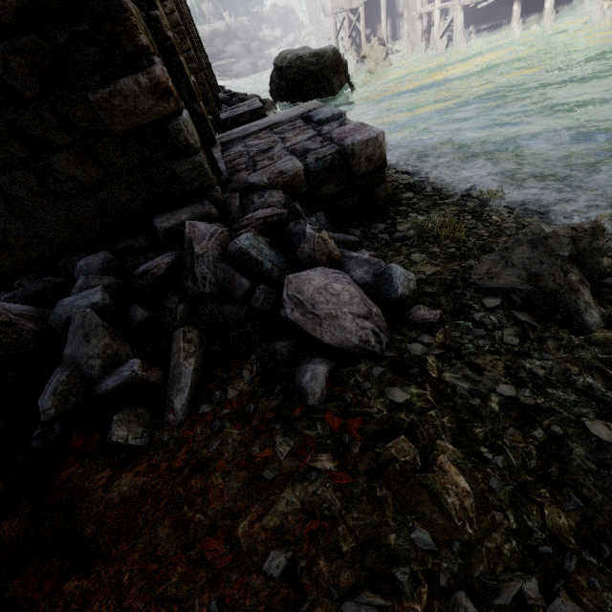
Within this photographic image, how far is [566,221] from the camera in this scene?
406 cm

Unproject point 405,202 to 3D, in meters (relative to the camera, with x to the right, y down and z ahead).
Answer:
(1.71, -1.77, 5.23)

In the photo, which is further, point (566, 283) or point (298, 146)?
point (298, 146)

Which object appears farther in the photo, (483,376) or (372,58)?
(372,58)

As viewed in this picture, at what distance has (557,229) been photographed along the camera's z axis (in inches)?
126

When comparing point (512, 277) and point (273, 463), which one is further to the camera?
point (512, 277)

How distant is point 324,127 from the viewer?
16.5 feet

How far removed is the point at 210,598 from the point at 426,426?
54.9 inches

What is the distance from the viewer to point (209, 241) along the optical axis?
2932mm

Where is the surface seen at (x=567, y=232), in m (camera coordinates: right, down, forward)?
(2.40, -0.67, 2.80)

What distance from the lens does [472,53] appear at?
63.5ft

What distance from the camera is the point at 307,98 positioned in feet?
79.7

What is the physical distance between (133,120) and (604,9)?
2132 centimetres

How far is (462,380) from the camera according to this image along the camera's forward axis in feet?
7.13

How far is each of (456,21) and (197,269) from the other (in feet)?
96.3

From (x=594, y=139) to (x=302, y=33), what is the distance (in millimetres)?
92152

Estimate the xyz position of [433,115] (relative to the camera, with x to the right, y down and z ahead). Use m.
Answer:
(4.94, -7.38, 11.84)

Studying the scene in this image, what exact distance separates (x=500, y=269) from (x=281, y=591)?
3.25 metres

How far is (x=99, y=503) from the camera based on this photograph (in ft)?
5.49

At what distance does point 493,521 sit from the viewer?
148cm

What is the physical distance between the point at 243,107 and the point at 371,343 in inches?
640

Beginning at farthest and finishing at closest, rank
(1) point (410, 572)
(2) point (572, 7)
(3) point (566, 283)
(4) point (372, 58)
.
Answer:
1. (4) point (372, 58)
2. (2) point (572, 7)
3. (3) point (566, 283)
4. (1) point (410, 572)

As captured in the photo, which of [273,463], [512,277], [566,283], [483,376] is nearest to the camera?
[273,463]
